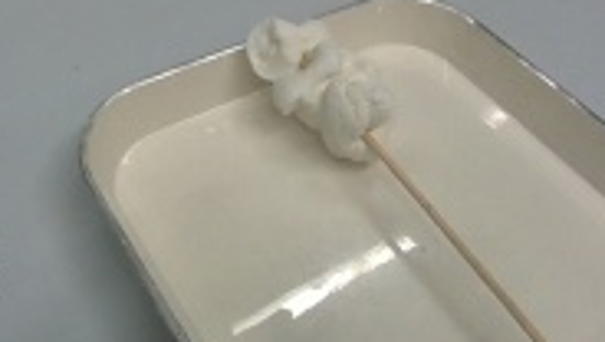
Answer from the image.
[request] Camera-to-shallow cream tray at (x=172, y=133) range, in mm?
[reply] approx. 230 mm
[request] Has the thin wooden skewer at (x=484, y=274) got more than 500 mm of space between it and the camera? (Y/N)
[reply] N
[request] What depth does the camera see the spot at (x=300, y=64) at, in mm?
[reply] approx. 229 mm
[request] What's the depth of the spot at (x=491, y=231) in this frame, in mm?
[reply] approx. 223 mm
